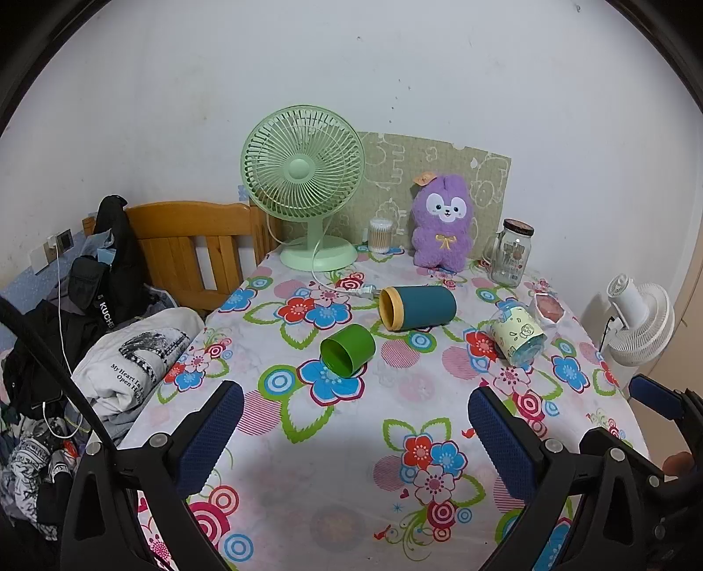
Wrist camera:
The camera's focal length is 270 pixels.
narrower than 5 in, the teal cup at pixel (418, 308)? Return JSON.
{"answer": true}
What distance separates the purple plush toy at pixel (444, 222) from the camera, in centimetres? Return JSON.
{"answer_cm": 53.3}
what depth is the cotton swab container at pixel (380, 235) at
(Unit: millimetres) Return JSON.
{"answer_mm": 617}
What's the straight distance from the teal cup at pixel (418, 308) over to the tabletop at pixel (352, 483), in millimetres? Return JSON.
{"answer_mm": 250}
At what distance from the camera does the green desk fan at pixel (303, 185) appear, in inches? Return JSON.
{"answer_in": 16.2}
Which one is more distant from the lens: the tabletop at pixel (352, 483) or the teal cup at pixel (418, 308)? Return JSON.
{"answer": "teal cup"}
